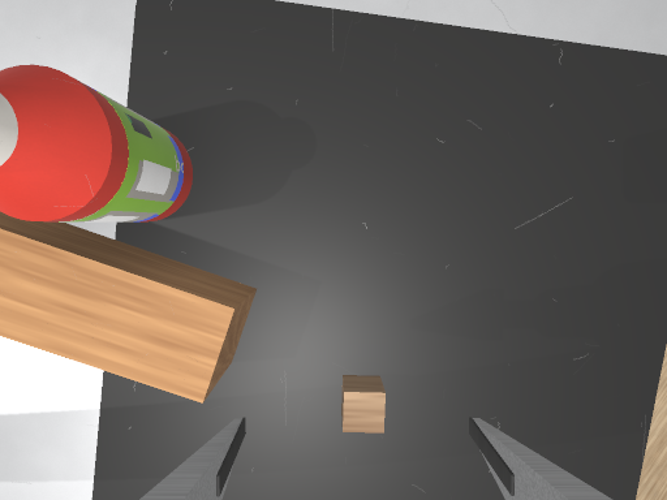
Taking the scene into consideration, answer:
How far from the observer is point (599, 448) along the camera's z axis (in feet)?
0.84

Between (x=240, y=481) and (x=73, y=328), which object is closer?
(x=73, y=328)

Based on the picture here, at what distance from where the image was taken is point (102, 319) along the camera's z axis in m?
0.19

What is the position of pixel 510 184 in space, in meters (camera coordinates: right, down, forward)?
(0.113, -0.042, 0.242)

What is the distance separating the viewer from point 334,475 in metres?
0.26

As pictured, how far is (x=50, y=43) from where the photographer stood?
0.766ft

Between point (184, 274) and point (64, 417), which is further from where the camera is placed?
point (64, 417)

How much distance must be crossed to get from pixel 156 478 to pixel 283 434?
0.09 metres

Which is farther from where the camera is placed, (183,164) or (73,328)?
(183,164)

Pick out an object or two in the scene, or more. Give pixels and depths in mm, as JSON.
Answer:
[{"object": "bottle", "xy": [82, 154], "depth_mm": 143}, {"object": "block", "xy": [119, 306], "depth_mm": 188}]

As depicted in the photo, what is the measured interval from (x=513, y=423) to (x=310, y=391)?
138mm

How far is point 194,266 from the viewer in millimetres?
244

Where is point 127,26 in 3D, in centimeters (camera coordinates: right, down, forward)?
(-12.8, -13.8, 23.3)

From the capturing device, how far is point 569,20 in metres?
0.23

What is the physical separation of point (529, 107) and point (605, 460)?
241mm

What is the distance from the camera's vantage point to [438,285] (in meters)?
0.25

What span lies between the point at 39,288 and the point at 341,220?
165 millimetres

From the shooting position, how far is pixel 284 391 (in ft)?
0.82
